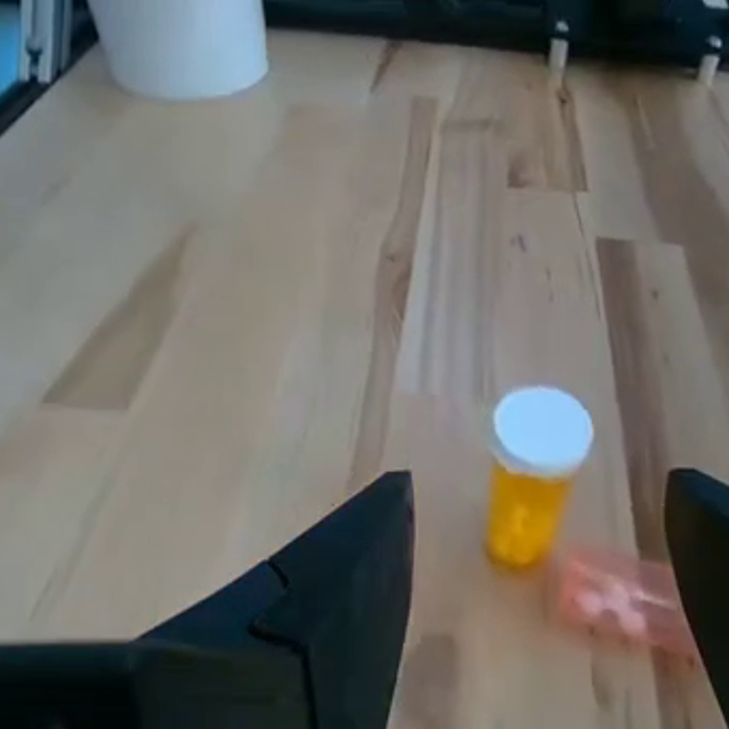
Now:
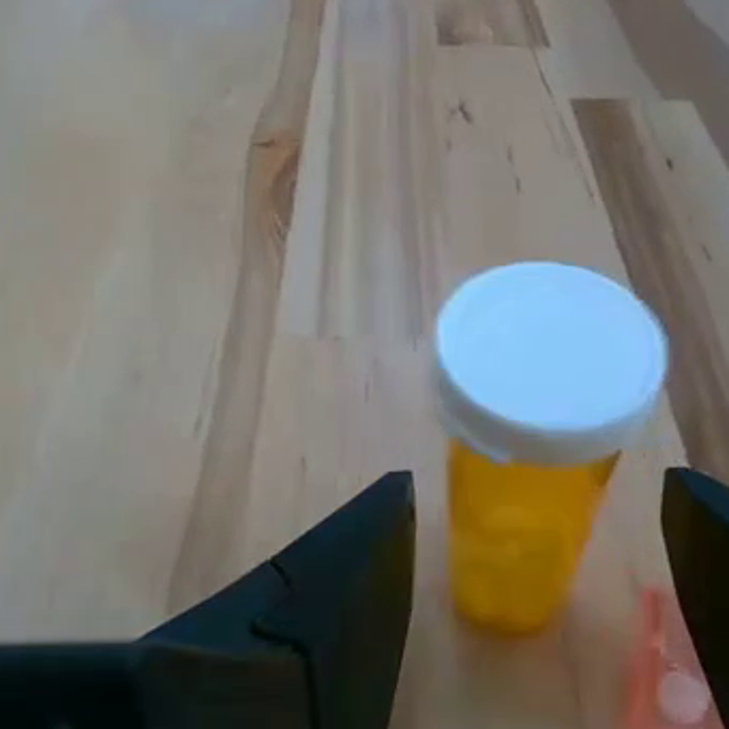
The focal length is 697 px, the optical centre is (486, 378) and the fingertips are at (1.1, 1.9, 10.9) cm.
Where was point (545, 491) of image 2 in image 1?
[534, 490]
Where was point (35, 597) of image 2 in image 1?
[262, 533]
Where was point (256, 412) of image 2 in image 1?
[382, 439]
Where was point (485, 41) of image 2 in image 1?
[541, 186]
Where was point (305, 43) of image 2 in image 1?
[417, 180]
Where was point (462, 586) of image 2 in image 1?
[492, 541]
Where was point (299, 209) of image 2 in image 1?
[409, 307]
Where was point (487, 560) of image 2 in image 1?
[506, 528]
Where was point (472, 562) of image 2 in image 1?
[498, 529]
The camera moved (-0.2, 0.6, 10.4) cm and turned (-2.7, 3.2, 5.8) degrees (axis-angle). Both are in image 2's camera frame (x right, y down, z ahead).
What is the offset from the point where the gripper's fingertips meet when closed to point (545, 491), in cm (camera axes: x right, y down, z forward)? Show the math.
Match in image 1: (534, 490)
Lens distortion: small
Corrected for the turn = (534, 490) rotated by (2.7, -3.2, -5.8) degrees = (504, 453)
Shift in x = 504 − 545 = -41 px
Pixels from centre = 504 − 486 = 18 px
Depth = (focal length × move right − pixels from centre × move ahead) / shift = (697 × (-0.2) − 18 × 10.4) / (-41) = (-139.4 − 187.2) / (-41) = -326.6 / (-41) = 8.0 cm
Right of the camera = (x − centre x) × depth / focal length = (545 − 486) × 8.0 / 697 = 0.7 cm
Down from the camera = (y − centre y) × depth / focal length = (491 − 378) × 8.0 / 697 = 1.3 cm
From the fingertips = (right, down, depth) − fingertips = (0.7, 1.3, 8.0) − (1.1, 1.9, 10.9) = (-0.4, -0.6, -2.9) cm
Between the fingers? maybe
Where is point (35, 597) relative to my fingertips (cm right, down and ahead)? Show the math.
Match in image 1: (262, 533)
Lens distortion: small
Corrected for the turn = (262, 533) rotated by (2.7, -3.2, -5.8) degrees = (236, 525)
Shift in x = 236 − 35 = 201 px
Pixels from centre = 236 − 486 = -250 px
Depth = (focal length × move right − pixels from centre × move ahead) / shift = (697 × (-0.2) − (-250) × 10.4) / 201 = (-139.4 − (-2600)) / 201 = 2460.6 / 201 = 12.2 cm
Right of the camera = (x − centre x) × depth / focal length = (35 − 486) × 12.2 / 697 = -7.9 cm
Down from the camera = (y − centre y) × depth / focal length = (597 − 378) × 12.2 / 697 = 3.8 cm
From the fingertips = (right, down, depth) − fingertips = (-7.9, 3.8, 12.2) − (1.1, 1.9, 10.9) = (-9.0, 1.9, 1.3) cm
Between the fingers? no
